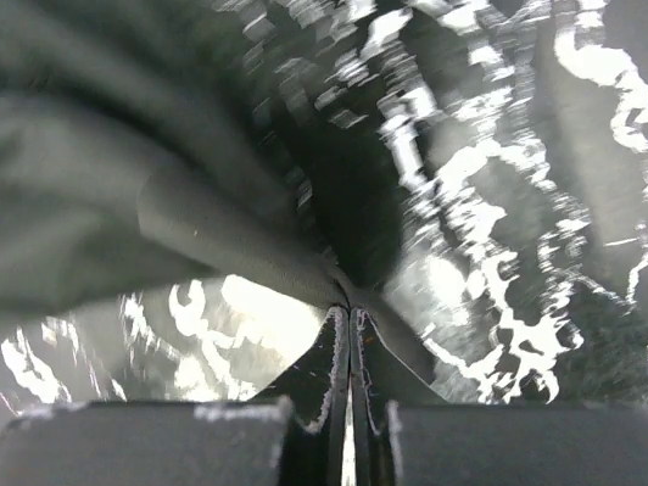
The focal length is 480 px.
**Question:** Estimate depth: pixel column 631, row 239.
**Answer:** 24.9 cm

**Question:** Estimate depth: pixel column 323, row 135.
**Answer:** 25.3 cm

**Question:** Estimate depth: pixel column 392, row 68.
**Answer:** 23.8 cm

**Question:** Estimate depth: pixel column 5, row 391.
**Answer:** 33.8 cm

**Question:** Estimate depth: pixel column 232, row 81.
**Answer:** 25.0 cm

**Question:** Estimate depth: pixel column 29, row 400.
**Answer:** 33.8 cm

